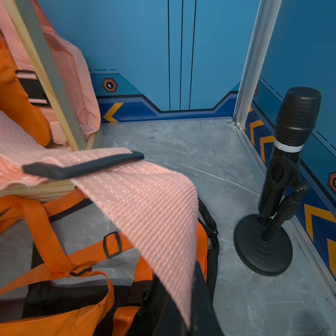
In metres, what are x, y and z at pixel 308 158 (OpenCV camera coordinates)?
(0.331, -0.021, 0.406)

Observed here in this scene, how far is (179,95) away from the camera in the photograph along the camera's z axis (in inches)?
25.74

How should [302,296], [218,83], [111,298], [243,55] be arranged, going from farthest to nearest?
[218,83], [243,55], [302,296], [111,298]

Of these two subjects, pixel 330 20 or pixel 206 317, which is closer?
pixel 206 317

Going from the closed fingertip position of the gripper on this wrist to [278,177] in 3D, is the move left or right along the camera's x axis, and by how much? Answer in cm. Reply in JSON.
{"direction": "right", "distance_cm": 15.3}

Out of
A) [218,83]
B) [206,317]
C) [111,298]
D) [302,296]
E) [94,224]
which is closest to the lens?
[206,317]

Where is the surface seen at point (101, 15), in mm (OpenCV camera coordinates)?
(-165, -361, 492)

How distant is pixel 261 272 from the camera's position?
0.334 m

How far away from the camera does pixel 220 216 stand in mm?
421

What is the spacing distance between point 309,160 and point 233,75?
1.201 ft

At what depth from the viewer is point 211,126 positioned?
2.125 feet

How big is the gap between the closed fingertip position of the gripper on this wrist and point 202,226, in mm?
287

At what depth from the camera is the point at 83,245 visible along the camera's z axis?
0.397 m

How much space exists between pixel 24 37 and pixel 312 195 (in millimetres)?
617

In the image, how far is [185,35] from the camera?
1.736ft

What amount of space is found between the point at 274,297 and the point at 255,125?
48.7cm

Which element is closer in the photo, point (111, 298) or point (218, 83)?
point (111, 298)

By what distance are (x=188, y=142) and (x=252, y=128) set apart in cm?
25.4

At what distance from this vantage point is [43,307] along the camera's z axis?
313 millimetres

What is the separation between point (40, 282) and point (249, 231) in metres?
0.385

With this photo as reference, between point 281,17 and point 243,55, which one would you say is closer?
point 281,17

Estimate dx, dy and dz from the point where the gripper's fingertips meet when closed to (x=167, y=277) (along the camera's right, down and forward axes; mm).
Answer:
(-11, -15, -32)

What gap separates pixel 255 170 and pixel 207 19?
0.418 m

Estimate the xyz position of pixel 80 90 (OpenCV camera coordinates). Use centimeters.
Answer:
(-21.9, -18.6, 50.8)

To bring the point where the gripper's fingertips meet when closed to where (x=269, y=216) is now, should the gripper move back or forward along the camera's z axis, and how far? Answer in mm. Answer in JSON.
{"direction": "forward", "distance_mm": 222}

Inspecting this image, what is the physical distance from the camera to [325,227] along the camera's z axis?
0.375 m

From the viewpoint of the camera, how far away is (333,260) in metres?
0.364
